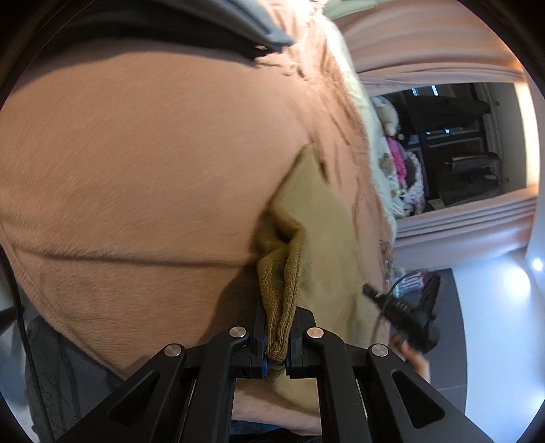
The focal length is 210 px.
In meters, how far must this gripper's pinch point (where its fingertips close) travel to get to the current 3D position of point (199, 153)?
0.119

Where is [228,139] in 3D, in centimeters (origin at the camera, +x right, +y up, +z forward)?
(-4.5, 9.2, 18.7)

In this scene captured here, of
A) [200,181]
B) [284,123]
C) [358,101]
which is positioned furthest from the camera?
[358,101]

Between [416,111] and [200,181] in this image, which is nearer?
[200,181]

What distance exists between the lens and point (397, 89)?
104.9 centimetres

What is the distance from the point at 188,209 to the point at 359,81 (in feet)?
4.382

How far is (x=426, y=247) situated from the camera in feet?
5.287

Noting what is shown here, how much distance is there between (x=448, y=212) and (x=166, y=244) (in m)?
2.045

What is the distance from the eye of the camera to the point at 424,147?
1857 mm

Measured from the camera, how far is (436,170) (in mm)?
1850

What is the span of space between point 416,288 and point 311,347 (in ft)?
7.346

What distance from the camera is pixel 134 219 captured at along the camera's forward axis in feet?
0.327

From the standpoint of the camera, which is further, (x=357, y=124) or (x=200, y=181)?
(x=357, y=124)

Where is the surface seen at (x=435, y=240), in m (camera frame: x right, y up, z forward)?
(1.507, -0.057, 1.537)

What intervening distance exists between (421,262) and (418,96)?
1.698 metres

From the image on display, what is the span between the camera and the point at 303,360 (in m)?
0.067

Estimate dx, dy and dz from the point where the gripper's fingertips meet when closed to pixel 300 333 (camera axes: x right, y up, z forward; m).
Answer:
(0.011, -0.007, -0.049)

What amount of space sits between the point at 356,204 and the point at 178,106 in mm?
620

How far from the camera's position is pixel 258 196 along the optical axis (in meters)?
0.206

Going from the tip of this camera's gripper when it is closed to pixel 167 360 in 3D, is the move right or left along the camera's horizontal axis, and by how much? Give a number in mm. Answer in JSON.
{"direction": "left", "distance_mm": 38}

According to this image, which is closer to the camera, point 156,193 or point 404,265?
point 156,193

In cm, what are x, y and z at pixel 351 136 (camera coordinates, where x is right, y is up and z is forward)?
(34.6, 44.0, 83.0)

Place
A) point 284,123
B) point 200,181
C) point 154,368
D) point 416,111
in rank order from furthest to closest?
point 416,111, point 284,123, point 200,181, point 154,368

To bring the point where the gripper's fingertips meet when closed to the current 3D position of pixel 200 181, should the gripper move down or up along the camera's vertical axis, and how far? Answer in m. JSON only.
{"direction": "up", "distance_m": 0.075}

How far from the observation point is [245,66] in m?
0.232

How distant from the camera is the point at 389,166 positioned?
5.013ft

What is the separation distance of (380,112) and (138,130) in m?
1.731
